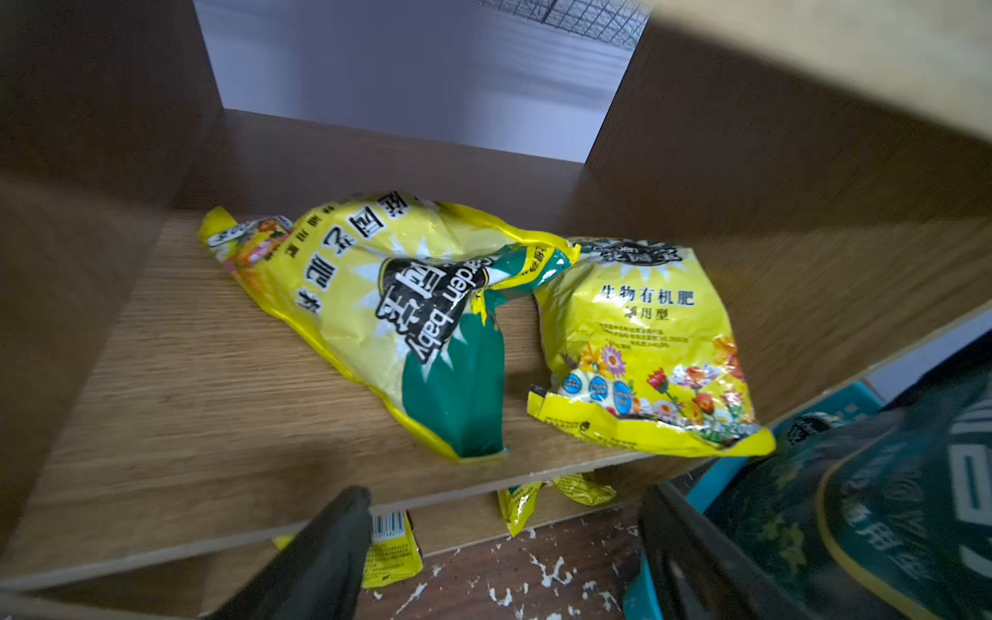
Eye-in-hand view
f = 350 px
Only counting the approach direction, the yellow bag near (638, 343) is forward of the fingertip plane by 6.9 cm.
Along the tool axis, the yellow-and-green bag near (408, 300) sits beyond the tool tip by 5.2 cm.
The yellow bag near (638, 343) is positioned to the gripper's right.
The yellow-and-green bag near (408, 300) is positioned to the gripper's left.
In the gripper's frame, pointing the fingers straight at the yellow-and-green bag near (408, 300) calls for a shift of 3.3 cm left and 3.2 cm up.
